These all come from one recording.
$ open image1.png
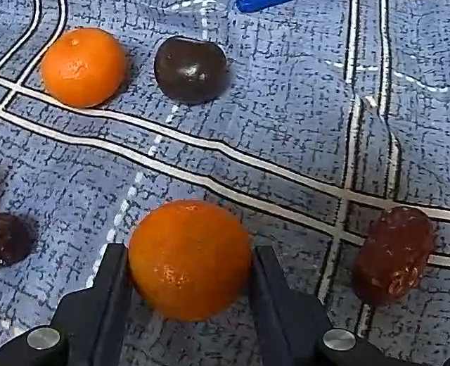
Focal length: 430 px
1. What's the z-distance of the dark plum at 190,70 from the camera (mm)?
150 mm
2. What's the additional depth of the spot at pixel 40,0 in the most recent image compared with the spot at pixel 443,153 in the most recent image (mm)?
33 mm
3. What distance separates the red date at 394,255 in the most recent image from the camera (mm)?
116 mm
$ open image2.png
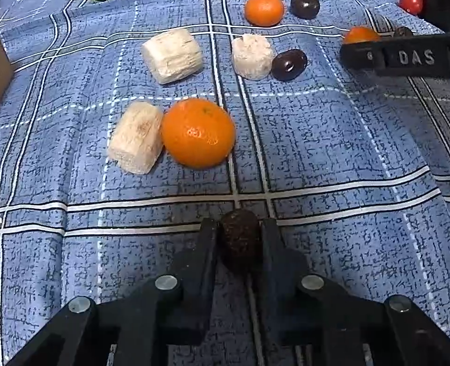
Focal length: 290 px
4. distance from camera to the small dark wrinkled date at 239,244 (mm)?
115 mm
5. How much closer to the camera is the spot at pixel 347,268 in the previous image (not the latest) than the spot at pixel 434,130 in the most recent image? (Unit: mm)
27 mm
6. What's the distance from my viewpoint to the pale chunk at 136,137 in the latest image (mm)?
128 mm
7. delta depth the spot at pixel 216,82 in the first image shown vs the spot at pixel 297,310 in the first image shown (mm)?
62 mm
